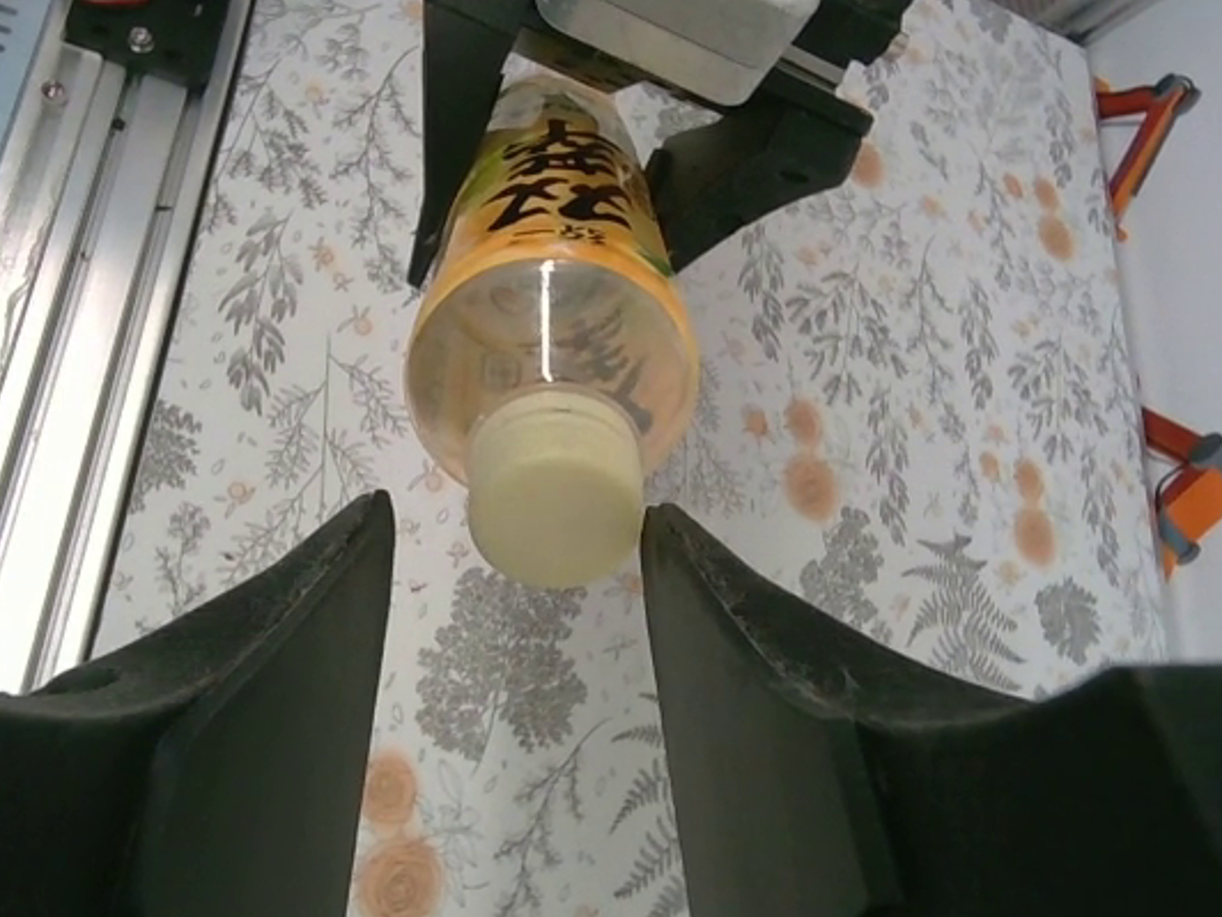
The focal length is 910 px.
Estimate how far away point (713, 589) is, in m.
0.104
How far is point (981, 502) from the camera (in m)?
0.616
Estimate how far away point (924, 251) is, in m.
0.665
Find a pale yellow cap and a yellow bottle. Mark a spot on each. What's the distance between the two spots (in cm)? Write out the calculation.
Pale yellow cap: pixel (554, 467), depth ≈ 14.4 cm
Yellow bottle: pixel (554, 361), depth ≈ 17.0 cm
Difference in the image plane ≈ 1.8 cm
Depth difference = 17.0 - 14.4 = 2.6 cm
Straight-line distance = sqrt(difference in the image plane^2 + depth difference^2) = sqrt(1.8^2 + 2.6^2) = 3.2 cm
